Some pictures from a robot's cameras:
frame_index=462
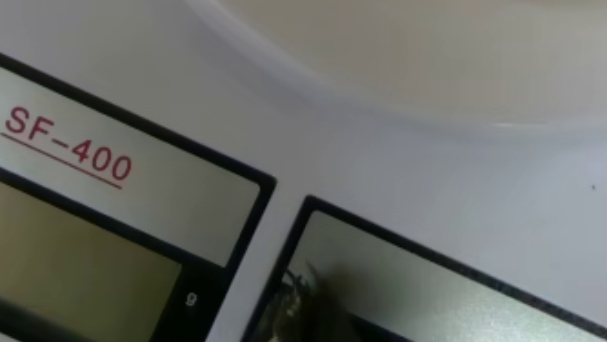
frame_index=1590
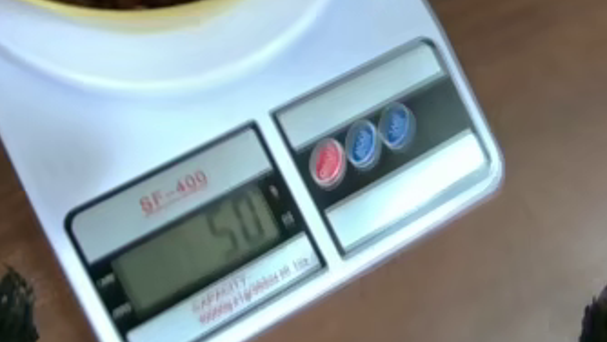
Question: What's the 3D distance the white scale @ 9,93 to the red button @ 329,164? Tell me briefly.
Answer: Straight line: 10.6 centimetres.

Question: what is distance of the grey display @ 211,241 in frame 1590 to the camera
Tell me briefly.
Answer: Depth: 19.7 centimetres.

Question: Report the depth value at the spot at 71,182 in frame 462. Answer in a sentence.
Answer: Its depth is about 10.0 centimetres.

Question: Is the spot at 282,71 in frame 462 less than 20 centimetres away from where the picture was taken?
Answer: yes

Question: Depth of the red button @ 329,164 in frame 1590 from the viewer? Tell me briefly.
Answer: 20.6 centimetres.

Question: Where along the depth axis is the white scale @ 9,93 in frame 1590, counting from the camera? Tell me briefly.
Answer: Roughly 18.7 centimetres.

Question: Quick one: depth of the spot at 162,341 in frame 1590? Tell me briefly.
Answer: Estimated at 19.2 centimetres.

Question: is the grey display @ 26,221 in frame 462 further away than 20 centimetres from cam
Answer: no

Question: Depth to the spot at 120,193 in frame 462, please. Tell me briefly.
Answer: Depth: 10.1 centimetres.

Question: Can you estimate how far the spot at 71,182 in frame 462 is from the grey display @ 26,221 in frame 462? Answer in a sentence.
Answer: It comes to 1.0 centimetres.

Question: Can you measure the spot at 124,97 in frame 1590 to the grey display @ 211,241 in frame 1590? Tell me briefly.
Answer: roughly 5.5 centimetres

